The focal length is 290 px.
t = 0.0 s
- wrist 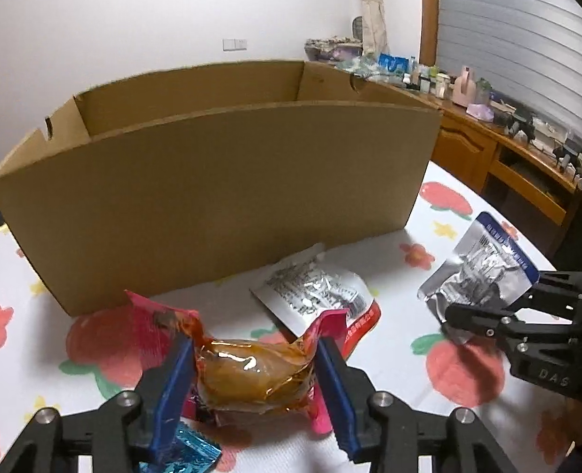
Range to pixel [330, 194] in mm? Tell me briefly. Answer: Pixel [330, 194] appears at a camera distance of 195 mm.
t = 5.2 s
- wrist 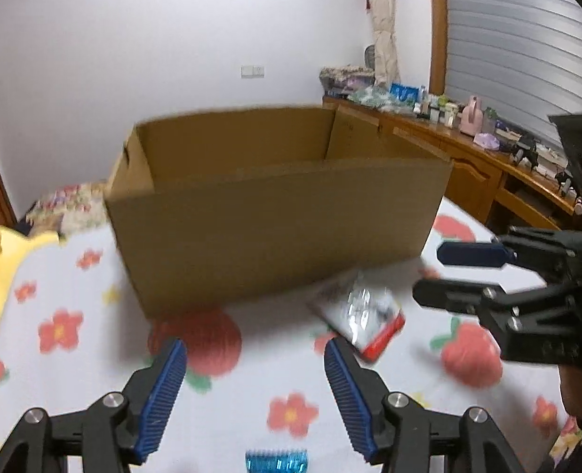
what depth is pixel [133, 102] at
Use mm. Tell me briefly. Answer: The distance between the lens and pixel [133, 102] is 1560 mm.
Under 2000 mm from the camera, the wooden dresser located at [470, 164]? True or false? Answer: True
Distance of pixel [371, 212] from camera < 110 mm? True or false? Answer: False
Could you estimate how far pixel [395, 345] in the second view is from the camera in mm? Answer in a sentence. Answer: Pixel [395, 345] in the second view lies at roughly 221 mm from the camera.
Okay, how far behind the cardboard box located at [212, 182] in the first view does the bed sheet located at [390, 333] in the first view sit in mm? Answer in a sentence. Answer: The offset in depth of the bed sheet located at [390, 333] in the first view relative to the cardboard box located at [212, 182] in the first view is 29 mm.
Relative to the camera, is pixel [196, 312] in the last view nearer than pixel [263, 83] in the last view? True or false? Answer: True
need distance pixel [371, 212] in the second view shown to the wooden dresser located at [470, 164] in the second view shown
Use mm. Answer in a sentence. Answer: Taking depth into account, pixel [371, 212] in the second view shown and the wooden dresser located at [470, 164] in the second view shown are 1280 mm apart.
